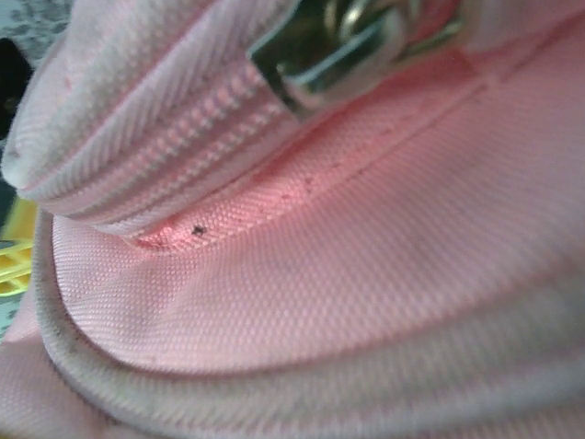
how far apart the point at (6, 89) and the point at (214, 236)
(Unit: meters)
Around 0.178 m.
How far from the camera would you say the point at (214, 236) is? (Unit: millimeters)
Close to 83 mm.
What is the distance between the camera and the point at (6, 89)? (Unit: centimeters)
Approximately 18.4 cm.
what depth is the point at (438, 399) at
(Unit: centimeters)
The depth is 5.3 cm.
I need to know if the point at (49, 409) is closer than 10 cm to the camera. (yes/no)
Yes
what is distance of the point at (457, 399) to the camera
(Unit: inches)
2.1 in from the camera.
